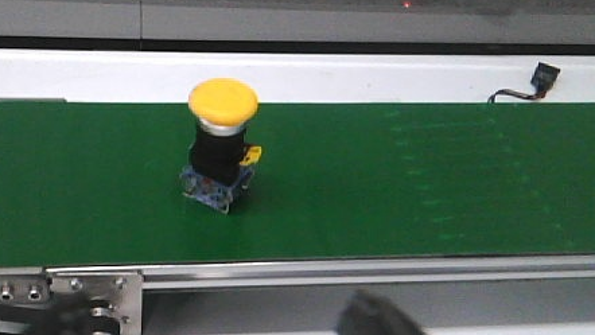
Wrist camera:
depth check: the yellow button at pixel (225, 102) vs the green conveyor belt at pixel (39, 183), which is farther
The green conveyor belt
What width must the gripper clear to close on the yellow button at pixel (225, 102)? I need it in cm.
3.6 centimeters
